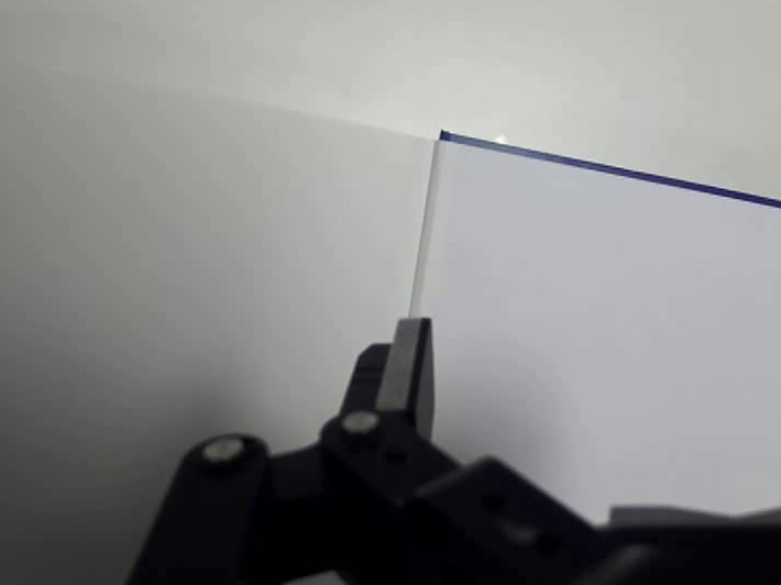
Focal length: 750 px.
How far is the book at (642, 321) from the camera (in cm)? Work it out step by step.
Physical size ≈ 15.4 cm
Edges: (609, 509), (669, 178)
Size in the image = sqrt((669 - 609)^2 + (509 - 178)^2) = 336 px
Depth = focal length * physical size / size in the image = 750 * 15.4 / 336 = 34.4 cm
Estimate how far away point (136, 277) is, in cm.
28.4
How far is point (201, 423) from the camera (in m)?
0.286
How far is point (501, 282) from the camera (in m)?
0.329
